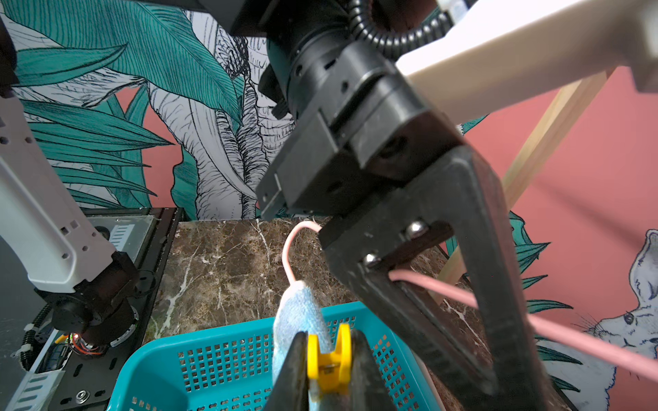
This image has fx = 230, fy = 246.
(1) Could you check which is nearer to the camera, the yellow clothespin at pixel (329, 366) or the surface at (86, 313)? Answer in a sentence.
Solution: The yellow clothespin at pixel (329, 366) is closer.
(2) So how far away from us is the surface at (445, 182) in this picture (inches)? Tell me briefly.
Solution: Roughly 2.6 inches from the viewpoint.
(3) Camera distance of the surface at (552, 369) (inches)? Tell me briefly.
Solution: 17.7 inches, roughly.
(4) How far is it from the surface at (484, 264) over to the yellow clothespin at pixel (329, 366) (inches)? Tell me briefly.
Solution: Somewhere around 2.4 inches.
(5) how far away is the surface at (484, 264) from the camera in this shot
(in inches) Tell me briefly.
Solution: Approximately 2.5 inches.
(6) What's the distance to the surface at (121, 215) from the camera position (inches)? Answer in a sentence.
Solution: The surface at (121, 215) sits about 22.3 inches away.
